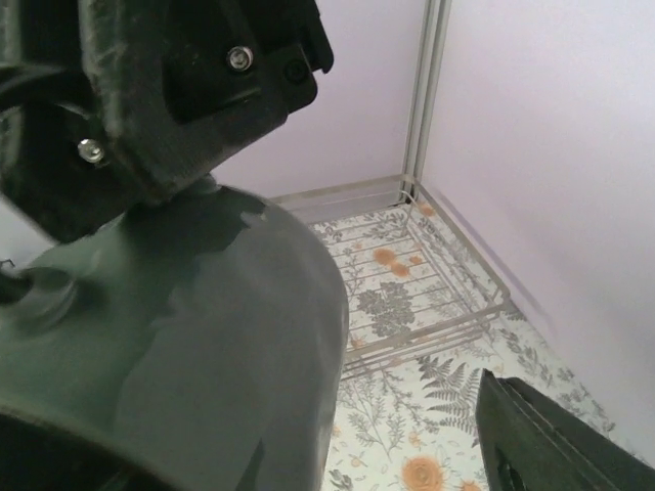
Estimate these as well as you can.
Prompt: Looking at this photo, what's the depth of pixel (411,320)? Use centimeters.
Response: 65.8 cm.

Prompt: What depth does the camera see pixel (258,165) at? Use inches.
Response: 30.5 in.

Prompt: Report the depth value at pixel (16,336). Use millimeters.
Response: 65 mm.

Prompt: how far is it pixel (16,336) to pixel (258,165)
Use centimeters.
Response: 73.0 cm.

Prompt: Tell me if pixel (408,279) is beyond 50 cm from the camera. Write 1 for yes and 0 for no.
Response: 1

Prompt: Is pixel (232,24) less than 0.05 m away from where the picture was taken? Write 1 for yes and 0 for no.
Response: 0

